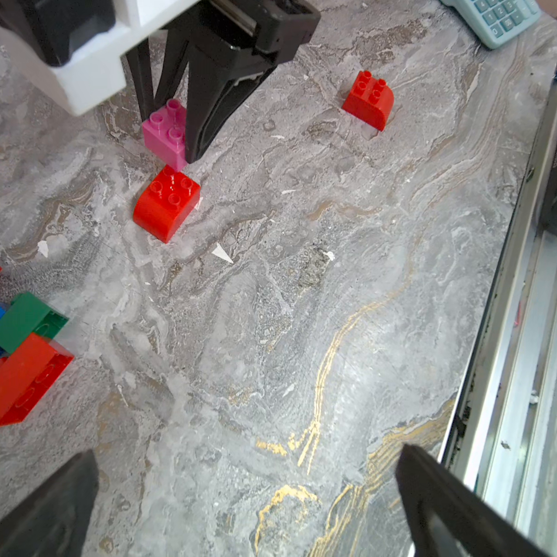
> The gripper should point straight at the pink brick. How far must it move in each in-plane direction?
a. 2.1 inches left; 3.2 inches down
b. 2.1 inches right; 3.2 inches down
c. 2.1 inches left; 3.2 inches up
d. 2.1 inches right; 3.2 inches up
c. 2.1 inches left; 3.2 inches up
> how far is the lego located at (167,202) off the gripper centerline, left or right?
a. 2.3 inches left
b. 2.3 inches right
a. 2.3 inches left
> Check the wrist cam and decide if the hand goes up or down to aim at the lego located at (167,202).
a. up
b. down
a. up
> I'd like the distance from the camera to the lego located at (167,202).
a. 2.6 inches
b. 4.9 inches
c. 9.1 inches
c. 9.1 inches
> Forward gap along the tool axis between gripper tips and the pink brick?
a. 29.4 inches
b. 6.4 inches
c. 10.7 inches
d. 17.7 inches
b. 6.4 inches
